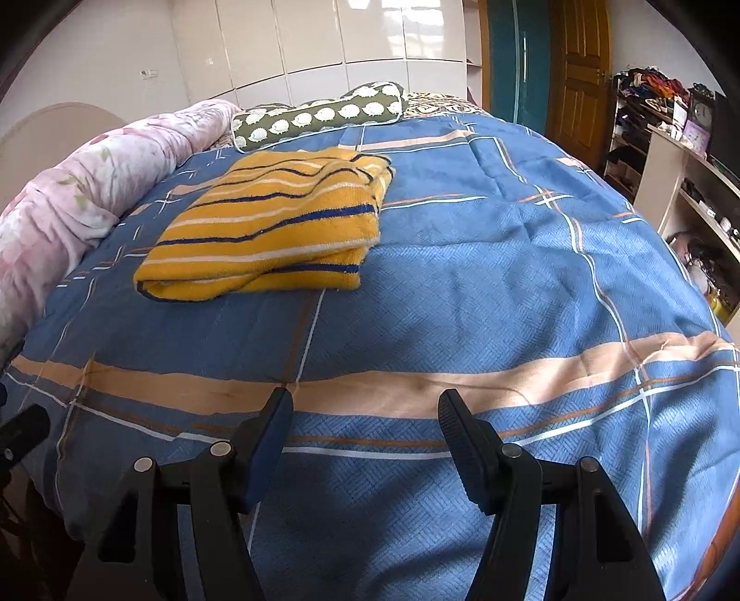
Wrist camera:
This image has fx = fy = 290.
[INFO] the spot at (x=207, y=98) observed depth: 1.425m
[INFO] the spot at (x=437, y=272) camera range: 0.194m
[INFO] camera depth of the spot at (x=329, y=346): 0.162m
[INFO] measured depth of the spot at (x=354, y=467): 0.117m
